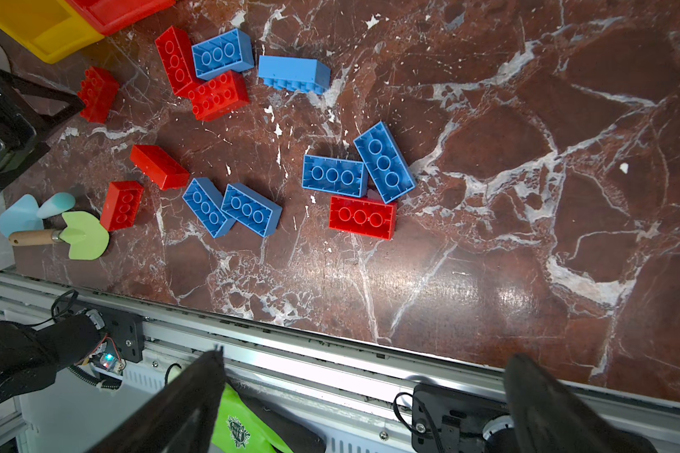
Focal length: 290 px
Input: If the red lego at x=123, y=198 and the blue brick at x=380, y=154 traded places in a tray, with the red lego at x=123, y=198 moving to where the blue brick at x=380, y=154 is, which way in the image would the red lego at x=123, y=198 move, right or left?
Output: Right.
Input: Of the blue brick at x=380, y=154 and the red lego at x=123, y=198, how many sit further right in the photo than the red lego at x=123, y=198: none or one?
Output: One.
